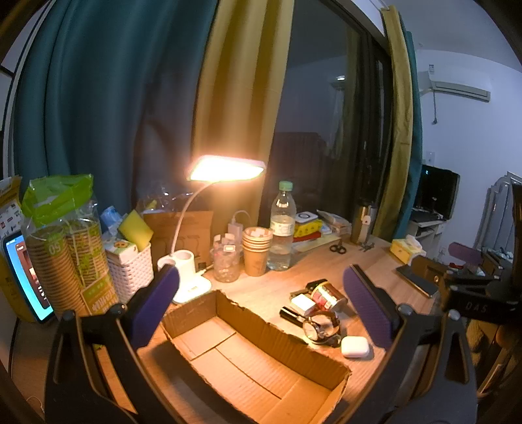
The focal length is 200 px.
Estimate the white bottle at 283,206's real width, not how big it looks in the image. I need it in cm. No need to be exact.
About 6 cm across.

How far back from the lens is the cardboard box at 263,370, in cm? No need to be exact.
24 cm from the camera.

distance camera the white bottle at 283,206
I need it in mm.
The camera is 478 mm from the white bottle at 283,206.

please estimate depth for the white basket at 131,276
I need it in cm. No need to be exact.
About 29 cm from the camera.

